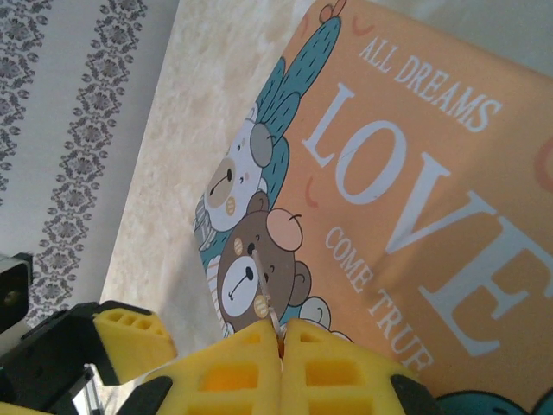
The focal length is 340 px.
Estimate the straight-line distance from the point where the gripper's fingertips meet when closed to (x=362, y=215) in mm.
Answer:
41

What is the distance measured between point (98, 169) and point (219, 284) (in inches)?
22.50

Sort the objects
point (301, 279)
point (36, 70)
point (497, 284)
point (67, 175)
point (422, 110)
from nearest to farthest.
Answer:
point (497, 284) < point (422, 110) < point (301, 279) < point (36, 70) < point (67, 175)

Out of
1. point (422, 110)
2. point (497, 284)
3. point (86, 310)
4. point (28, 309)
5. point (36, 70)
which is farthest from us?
point (36, 70)

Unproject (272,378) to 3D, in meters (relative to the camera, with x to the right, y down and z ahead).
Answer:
(-0.001, 0.031, 0.063)

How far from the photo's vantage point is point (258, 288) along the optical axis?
0.124 m

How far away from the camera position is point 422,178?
82 mm

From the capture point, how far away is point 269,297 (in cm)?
11.7

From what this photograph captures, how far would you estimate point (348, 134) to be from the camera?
0.103 m

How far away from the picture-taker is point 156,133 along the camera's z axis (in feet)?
1.715

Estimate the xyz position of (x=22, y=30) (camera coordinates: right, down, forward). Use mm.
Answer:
(-394, -280, 523)

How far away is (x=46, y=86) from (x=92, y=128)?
0.297 ft

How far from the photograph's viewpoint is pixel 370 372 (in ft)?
0.214

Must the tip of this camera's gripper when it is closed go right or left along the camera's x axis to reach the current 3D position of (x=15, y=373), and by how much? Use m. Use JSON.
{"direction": "left", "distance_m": 0.158}

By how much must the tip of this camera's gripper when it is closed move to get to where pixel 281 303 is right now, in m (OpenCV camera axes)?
(0.001, -0.004, 0.021)

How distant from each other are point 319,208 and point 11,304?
0.200 meters

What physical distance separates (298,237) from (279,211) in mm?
15

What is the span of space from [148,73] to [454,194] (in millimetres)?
675

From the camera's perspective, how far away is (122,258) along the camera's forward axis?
0.540m

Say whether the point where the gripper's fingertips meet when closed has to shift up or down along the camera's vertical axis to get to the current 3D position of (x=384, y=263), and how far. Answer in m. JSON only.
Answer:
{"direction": "up", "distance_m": 0.022}

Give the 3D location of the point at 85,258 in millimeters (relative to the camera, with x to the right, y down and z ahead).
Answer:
(-362, 89, 637)

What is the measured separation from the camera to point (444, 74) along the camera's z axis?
0.083 meters

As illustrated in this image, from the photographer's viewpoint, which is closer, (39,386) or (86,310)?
(39,386)

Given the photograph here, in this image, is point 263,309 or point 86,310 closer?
point 263,309

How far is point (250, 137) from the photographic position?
0.150 metres

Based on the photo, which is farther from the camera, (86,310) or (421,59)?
(86,310)

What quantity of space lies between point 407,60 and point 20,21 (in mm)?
655
